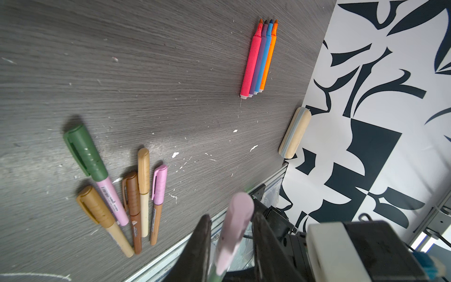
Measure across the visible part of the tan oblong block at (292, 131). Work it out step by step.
True span ≈ 5.8 cm
Opposite edges: (287, 129), (302, 136)
Span in pixels = sqrt((302 - 287)^2 + (136 - 129)^2) = 17 px
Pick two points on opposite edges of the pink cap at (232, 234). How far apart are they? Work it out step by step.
True span ≈ 1.1 cm
Opposite edges: (221, 229), (241, 238)
Span in pixels = sqrt((241 - 221)^2 + (238 - 229)^2) = 22 px
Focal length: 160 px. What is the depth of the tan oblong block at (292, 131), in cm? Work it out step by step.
Distance = focal length * true span / span in pixels = 160 * 5.8 / 17 = 54.6 cm
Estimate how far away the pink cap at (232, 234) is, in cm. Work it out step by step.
Distance = focal length * true span / span in pixels = 160 * 1.1 / 22 = 8.0 cm
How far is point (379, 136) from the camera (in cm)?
51.4
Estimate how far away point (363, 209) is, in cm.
56.8
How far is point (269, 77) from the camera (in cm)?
35.8
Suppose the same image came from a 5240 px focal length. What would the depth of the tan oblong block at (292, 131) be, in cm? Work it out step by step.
Distance = focal length * true span / span in pixels = 5240 * 5.8 / 17 = 1787.8 cm
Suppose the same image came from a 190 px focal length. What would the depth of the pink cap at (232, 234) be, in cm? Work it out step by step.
Distance = focal length * true span / span in pixels = 190 * 1.1 / 22 = 9.5 cm
